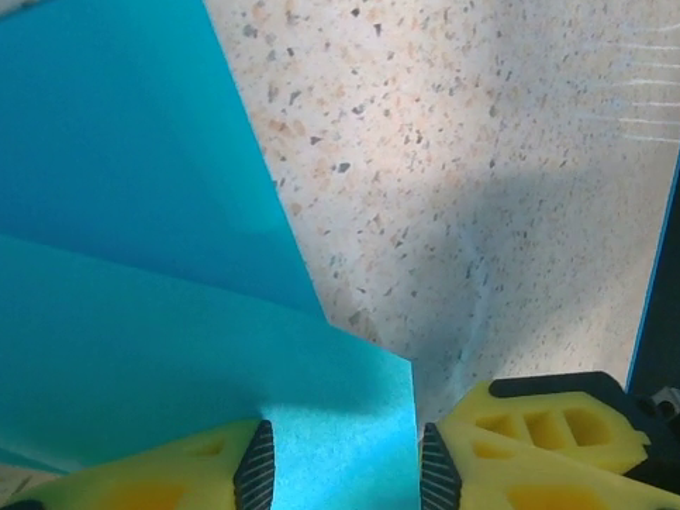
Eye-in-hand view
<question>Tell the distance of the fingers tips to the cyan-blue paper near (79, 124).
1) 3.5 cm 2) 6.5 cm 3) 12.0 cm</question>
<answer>2</answer>
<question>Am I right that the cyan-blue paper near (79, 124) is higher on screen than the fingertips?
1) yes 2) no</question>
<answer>1</answer>
